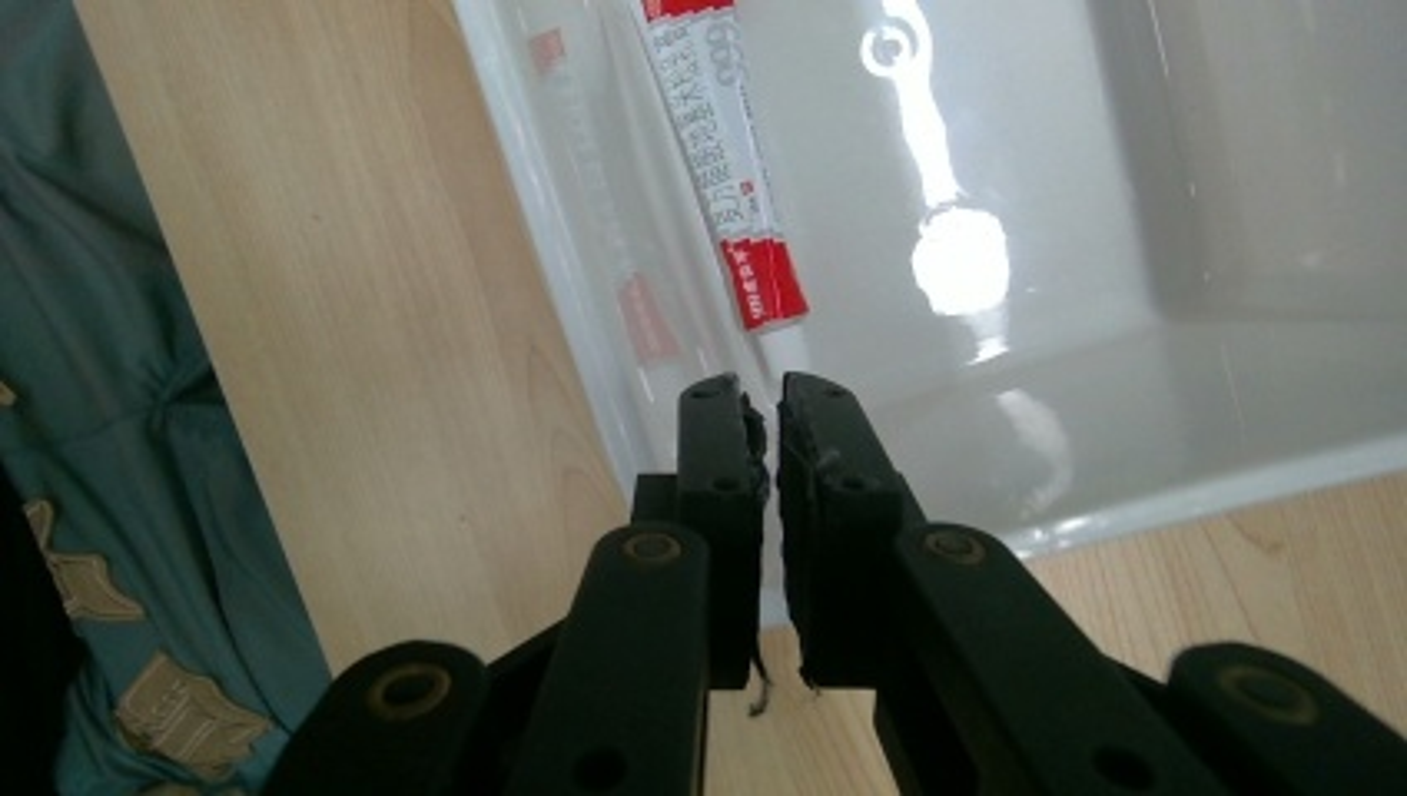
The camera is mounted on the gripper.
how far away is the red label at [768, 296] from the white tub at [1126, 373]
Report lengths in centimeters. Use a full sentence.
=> Taking depth into account, the white tub at [1126, 373] and the red label at [768, 296] are 12.0 cm apart.
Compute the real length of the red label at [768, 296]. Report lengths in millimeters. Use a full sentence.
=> Based on the photo, the length of the red label at [768, 296] is estimated at 27 mm.
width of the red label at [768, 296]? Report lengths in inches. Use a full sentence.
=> The physical width of the red label at [768, 296] comes out to 0.7 in.
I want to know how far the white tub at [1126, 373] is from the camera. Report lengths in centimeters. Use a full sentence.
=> The distance between the lens and the white tub at [1126, 373] is 23.3 cm.
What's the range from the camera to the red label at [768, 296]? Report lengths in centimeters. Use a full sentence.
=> Relative to the camera, the red label at [768, 296] sits at a depth of 23.0 cm.
